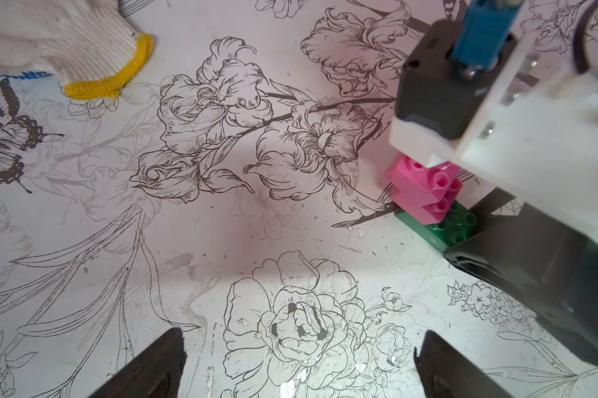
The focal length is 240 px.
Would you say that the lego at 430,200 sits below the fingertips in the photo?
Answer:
No.
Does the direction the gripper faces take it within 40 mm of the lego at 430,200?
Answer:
No.
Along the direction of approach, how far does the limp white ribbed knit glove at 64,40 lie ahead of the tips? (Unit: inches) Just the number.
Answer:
6.1
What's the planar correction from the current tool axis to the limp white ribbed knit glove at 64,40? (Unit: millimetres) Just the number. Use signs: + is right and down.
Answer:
[-183, -113]
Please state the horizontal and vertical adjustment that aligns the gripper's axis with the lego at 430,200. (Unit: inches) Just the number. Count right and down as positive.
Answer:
[3.0, -1.1]
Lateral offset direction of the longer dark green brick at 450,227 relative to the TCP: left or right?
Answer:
right
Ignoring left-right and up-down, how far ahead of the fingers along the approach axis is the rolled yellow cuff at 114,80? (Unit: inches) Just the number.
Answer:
5.6
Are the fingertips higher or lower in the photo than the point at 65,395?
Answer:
Higher.
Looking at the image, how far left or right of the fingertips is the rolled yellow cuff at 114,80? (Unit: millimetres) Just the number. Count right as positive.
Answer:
-143
